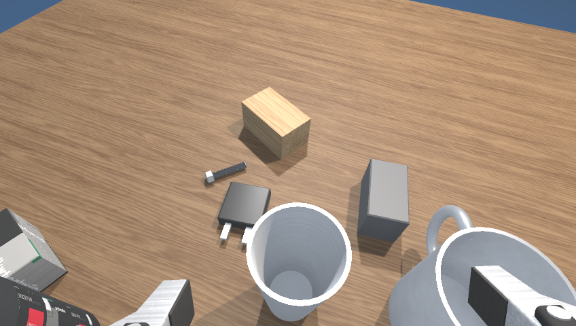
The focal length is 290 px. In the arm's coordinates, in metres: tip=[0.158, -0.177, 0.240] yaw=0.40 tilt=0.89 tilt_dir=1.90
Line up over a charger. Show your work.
Charger: at (242, 208)
Going straight down, the gripper lands: below the image
Error right in the image ≈ -0.051 m
Error up in the image ≈ 0.124 m
Image right, in the arm's axes = (cos(yaw), sin(yaw)) = (cos(0.40), sin(0.40)) = (0.921, 0.389)
Image up, in the arm's axes = (-sin(yaw), cos(yaw)) = (-0.389, 0.921)
Move = error right × image right + error up × image up = -0.051 × (0.921, 0.389) + 0.124 × (-0.389, 0.921) = (-0.095, 0.094) m
Target = tip + move = (0.158, -0.177) + (-0.095, 0.094) = (0.063, -0.083) m
Distance to move = √((-0.095)² + 0.094²) = 0.134 m
Lined up already (within 0.02 m)? 0.134 ≥ 0.02, so no
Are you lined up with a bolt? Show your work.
Bolt: at (224, 172)
Going straight down, the gripper lands: below the image
Error right in the image ≈ -0.076 m
Error up in the image ≈ 0.174 m
Image right, in the arm's axes = (cos(yaw), sin(yaw)) = (cos(0.40), sin(0.40)) = (0.921, 0.389)
Image up, in the arm's axes = (-sin(yaw), cos(yaw)) = (-0.389, 0.921)
Move = error right × image right + error up × image up = -0.076 × (0.921, 0.389) + 0.174 × (-0.389, 0.921) = (-0.138, 0.131) m
Target = tip + move = (0.158, -0.177) + (-0.138, 0.131) = (0.020, -0.046) m
Distance to move = √((-0.138)² + 0.131²) = 0.190 m
Lined up (within 0.02 m)? 0.190 ≥ 0.02, so no
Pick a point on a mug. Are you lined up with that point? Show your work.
Mug: at (463, 253)
Going straight down, the gripper lands: below the image
Error right in the image ≈ 0.138 m
Error up in the image ≈ 0.058 m
Image right, in the arm's axes = (cos(yaw), sin(yaw)) = (cos(0.40), sin(0.40)) = (0.921, 0.389)
Image up, in the arm's axes = (-sin(yaw), cos(yaw)) = (-0.389, 0.921)
Move = error right × image right + error up × image up = 0.138 × (0.921, 0.389) + 0.058 × (-0.389, 0.921) = (0.105, 0.107) m
Target = tip + move = (0.158, -0.177) + (0.105, 0.107) = (0.263, -0.070) m
Distance to move = √(0.105² + 0.107²) = 0.150 m
Lined up (within 0.02 m)? 0.150 ≥ 0.02, so no
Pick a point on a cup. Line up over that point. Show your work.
Cup: at (297, 258)
Going straight down, the gripper lands: below the image
Error right in the image ≈ 0.002 m
Error up in the image ≈ 0.064 m
Image right, in the arm's axes = (cos(yaw), sin(yaw)) = (cos(0.40), sin(0.40)) = (0.921, 0.389)
Image up, in the arm's axes = (-sin(yaw), cos(yaw)) = (-0.389, 0.921)
Move = error right × image right + error up × image up = 0.002 × (0.921, 0.389) + 0.064 × (-0.389, 0.921) = (-0.023, 0.060) m
Target = tip + move = (0.158, -0.177) + (-0.023, 0.060) = (0.135, -0.117) m
Distance to move = √((-0.023)² + 0.060²) = 0.064 m
Lined up already (within 0.02 m)? 0.064 ≥ 0.02, so no
